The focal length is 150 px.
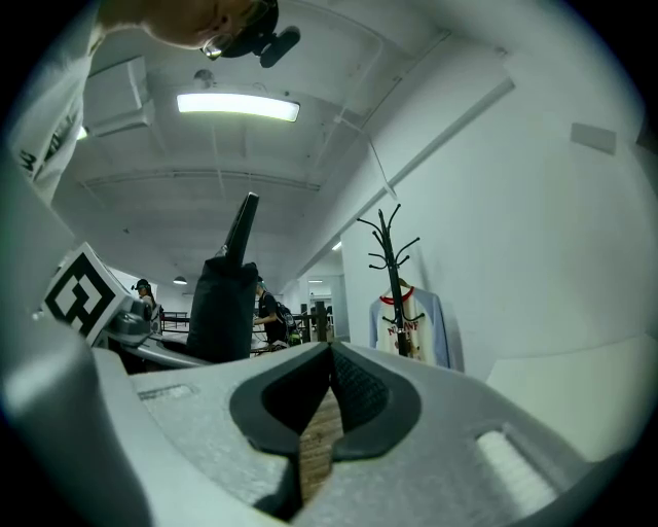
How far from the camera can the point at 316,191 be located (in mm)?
3142

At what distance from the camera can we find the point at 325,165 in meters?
2.434

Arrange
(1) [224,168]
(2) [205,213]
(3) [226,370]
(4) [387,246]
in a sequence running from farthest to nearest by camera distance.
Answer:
(2) [205,213]
(1) [224,168]
(4) [387,246]
(3) [226,370]

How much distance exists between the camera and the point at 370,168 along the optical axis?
1.564 metres

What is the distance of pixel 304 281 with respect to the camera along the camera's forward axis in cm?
503.6

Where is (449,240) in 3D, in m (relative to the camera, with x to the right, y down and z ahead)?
(0.762, -0.139, 0.837)

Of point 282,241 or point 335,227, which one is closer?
point 335,227

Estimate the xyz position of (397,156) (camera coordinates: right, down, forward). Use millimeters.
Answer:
(604, -940, 1166)

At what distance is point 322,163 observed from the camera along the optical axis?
2394 mm

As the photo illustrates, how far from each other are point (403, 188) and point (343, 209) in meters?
1.016

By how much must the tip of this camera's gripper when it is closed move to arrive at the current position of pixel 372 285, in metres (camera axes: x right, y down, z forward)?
(0.448, 0.186, 1.441)

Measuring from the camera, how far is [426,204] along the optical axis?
0.995 meters

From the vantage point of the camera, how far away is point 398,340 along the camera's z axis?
2.677 feet

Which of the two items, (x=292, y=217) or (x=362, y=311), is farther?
(x=292, y=217)

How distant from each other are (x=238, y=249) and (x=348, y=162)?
2398 mm

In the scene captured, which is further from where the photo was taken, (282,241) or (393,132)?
(282,241)

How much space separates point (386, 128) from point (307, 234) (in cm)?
271.1

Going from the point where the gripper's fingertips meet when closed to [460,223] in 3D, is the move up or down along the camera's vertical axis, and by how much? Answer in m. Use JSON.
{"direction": "up", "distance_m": 0.288}

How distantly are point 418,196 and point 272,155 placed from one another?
7.827 ft

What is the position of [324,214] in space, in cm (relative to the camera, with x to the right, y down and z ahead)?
(-9.7, -87.9, 278.6)

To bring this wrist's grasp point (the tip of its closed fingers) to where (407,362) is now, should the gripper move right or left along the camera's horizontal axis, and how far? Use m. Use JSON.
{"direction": "right", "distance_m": 0.053}

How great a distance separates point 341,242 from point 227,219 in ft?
11.202

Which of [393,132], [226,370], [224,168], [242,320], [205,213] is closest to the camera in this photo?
[226,370]

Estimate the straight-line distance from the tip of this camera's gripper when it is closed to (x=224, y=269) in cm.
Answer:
11.5

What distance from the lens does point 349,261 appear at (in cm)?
200.7

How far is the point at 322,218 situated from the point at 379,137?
1.726m

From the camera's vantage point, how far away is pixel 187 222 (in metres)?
3.411
